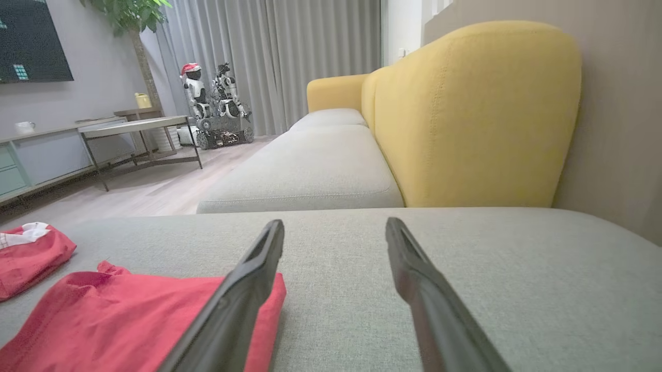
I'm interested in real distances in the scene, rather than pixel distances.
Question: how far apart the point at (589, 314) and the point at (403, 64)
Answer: About 30.6 inches, straight-line.

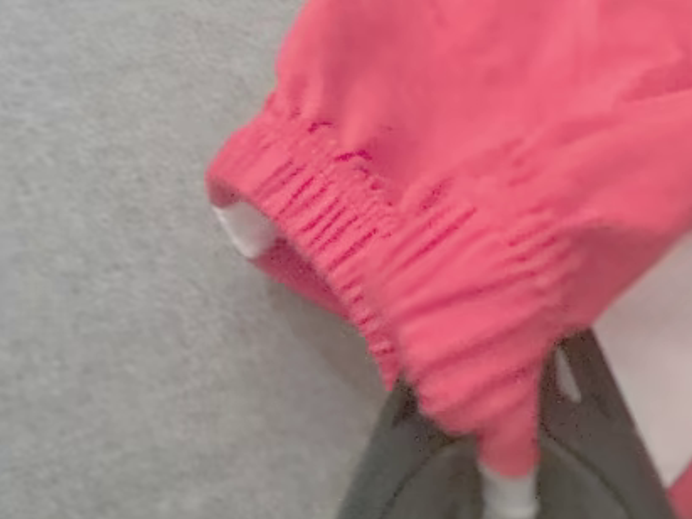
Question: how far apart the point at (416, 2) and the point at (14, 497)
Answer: About 6.2 inches, straight-line.

